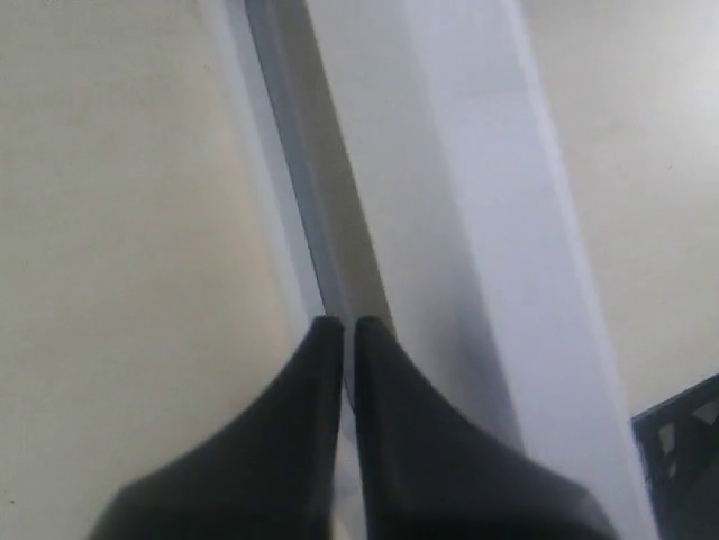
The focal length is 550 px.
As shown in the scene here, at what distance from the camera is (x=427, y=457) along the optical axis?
6.9 centimetres

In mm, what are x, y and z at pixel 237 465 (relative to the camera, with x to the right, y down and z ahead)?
(-14, 26, 66)

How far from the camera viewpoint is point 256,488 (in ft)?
0.19

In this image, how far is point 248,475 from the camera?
0.06 meters

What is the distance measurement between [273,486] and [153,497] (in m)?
0.01

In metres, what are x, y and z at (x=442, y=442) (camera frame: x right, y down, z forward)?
(0.011, 0.027, 0.075)

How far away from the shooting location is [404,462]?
0.223 feet

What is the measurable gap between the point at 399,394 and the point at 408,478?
26 mm

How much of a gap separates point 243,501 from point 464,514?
22mm

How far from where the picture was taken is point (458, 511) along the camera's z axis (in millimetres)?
55

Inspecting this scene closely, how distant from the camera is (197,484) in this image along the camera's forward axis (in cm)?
6.1

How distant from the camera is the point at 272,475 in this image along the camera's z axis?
6.3 centimetres

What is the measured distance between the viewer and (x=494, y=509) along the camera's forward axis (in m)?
0.06

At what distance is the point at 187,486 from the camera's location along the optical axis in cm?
6.0

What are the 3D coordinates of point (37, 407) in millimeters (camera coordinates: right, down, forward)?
(-149, 76, 260)
